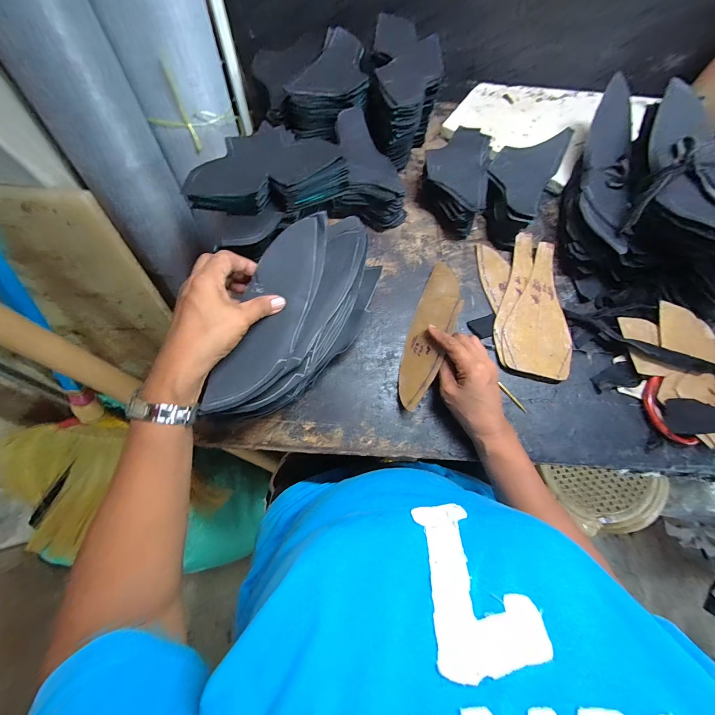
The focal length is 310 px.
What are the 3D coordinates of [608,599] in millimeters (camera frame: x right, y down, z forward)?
(161, 156, 198)

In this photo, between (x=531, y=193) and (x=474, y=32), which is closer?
(x=531, y=193)

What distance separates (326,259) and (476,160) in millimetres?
289

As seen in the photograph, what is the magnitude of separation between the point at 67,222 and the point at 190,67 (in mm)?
252

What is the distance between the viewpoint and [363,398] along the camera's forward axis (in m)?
0.40

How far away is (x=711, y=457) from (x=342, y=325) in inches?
19.26

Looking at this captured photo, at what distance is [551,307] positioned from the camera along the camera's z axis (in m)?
0.43

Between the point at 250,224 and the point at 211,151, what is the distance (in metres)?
0.17

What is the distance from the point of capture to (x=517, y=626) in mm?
176

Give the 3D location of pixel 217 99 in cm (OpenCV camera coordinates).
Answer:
(-18.9, -34.7, 41.4)

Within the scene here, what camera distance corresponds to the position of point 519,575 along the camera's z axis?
204 mm

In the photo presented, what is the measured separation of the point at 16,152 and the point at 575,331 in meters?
0.72

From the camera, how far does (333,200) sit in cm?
45.3

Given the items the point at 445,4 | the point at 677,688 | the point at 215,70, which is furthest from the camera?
the point at 445,4

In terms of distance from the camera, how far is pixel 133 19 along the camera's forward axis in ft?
1.09

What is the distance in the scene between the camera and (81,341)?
64.2 centimetres

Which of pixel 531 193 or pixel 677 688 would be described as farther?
pixel 531 193

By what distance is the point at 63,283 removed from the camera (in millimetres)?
509

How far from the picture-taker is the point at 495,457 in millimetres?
340

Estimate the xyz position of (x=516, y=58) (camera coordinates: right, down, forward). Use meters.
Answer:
(0.273, -0.513, 0.527)

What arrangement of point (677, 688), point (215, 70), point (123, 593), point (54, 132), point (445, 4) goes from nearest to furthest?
point (677, 688) → point (123, 593) → point (54, 132) → point (215, 70) → point (445, 4)

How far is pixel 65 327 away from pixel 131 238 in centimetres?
29.2

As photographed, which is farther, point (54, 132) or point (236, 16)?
point (236, 16)
